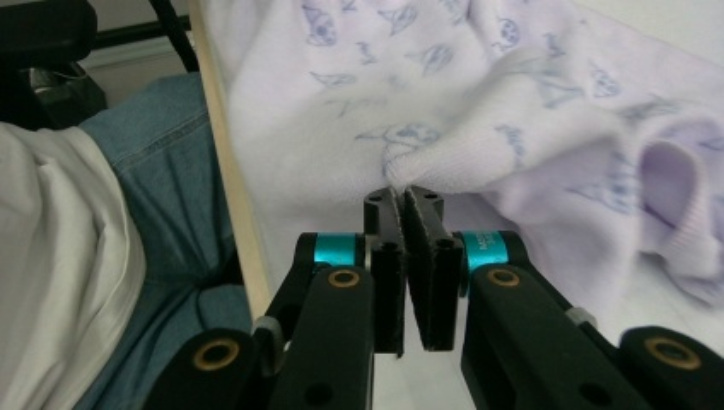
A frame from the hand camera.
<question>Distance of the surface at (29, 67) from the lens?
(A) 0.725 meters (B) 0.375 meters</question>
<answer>(B) 0.375 meters</answer>
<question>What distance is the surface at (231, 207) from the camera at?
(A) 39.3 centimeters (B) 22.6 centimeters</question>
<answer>(B) 22.6 centimeters</answer>
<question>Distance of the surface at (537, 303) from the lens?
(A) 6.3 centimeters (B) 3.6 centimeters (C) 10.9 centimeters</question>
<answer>(A) 6.3 centimeters</answer>
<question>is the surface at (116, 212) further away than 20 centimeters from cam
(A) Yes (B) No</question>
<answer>(A) Yes</answer>
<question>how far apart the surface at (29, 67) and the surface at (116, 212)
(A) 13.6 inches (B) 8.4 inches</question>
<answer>(B) 8.4 inches</answer>
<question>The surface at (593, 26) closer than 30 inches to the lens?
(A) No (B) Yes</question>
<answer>(B) Yes</answer>
